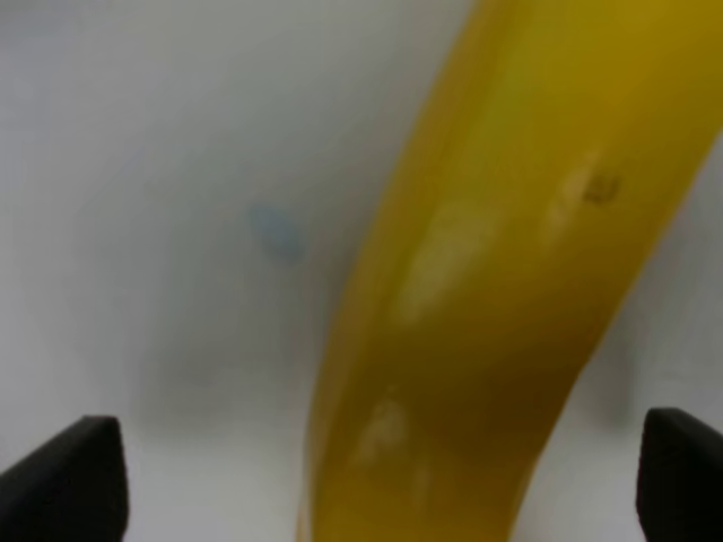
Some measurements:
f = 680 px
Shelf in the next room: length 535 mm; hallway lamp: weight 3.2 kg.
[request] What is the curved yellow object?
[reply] It looks like a banana.
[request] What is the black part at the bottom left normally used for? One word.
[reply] Gripping
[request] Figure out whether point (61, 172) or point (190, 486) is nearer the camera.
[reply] Point (61, 172) is nearer the lens.
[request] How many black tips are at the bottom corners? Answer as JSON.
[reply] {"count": 2}
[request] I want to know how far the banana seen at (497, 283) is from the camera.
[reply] The depth is 10.2 cm.
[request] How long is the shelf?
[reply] The shelf is 535 mm long.
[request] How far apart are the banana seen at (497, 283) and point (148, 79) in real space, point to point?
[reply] roughly 6.3 cm
